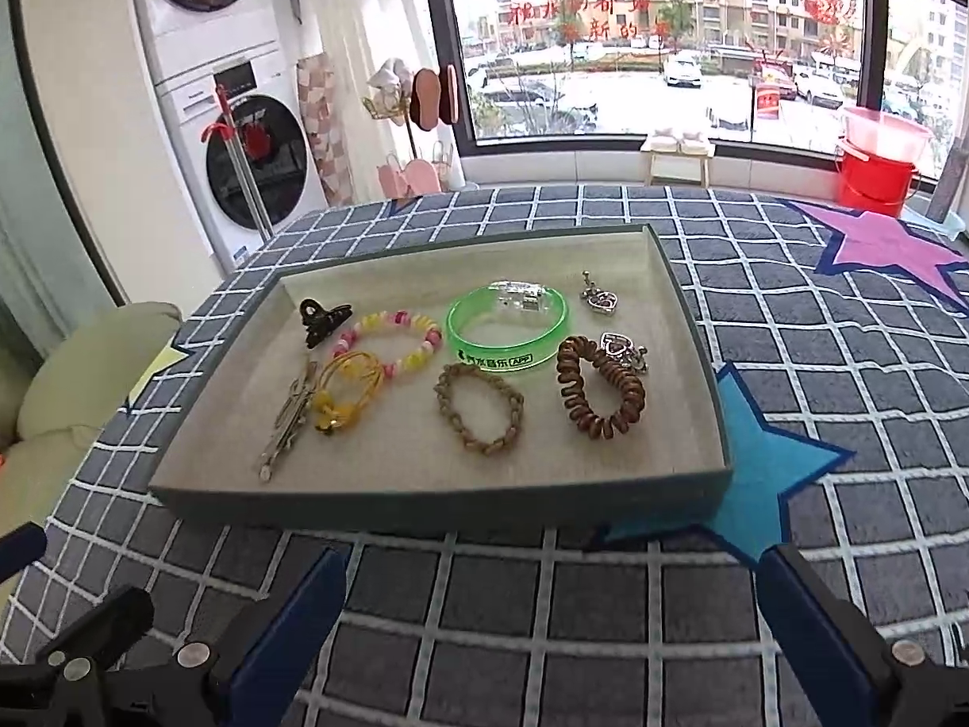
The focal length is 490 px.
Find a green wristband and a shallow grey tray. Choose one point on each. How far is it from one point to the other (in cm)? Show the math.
Green wristband: at (507, 329), depth ≈ 29.1 cm
Shallow grey tray: at (435, 501), depth ≈ 18.3 cm
Offset across the image ≈ 8.6 cm
Depth offset = 29.1 − 18.3 = 10.8 cm
Total distance = √(offset across the image² + depth offset²) = √(8.6² + 10.8²) = 13.8 cm
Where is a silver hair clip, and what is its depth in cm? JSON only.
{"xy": [287, 420], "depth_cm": 25.3}
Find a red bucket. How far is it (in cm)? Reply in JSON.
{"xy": [875, 165], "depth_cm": 128.8}
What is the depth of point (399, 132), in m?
1.702
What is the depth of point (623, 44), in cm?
151.5
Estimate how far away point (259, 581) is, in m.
0.191
